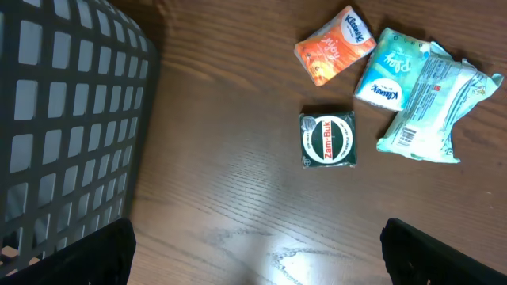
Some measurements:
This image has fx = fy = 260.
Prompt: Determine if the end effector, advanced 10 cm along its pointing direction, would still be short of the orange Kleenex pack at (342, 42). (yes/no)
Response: Yes

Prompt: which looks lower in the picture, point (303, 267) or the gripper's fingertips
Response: Point (303, 267) is lower in the picture.

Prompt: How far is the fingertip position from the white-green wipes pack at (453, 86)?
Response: Roughly 26.7 cm.

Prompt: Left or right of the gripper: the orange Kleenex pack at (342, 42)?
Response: Right, no doubt.

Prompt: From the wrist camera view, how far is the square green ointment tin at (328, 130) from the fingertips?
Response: About 22.0 cm straight-line.

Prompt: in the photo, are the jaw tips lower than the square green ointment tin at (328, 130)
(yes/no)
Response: Yes.

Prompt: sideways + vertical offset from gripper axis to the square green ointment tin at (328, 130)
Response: It's 8.3 cm right and 4.4 cm down in the gripper's frame.

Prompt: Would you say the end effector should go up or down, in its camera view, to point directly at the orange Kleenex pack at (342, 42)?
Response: That's a move up.

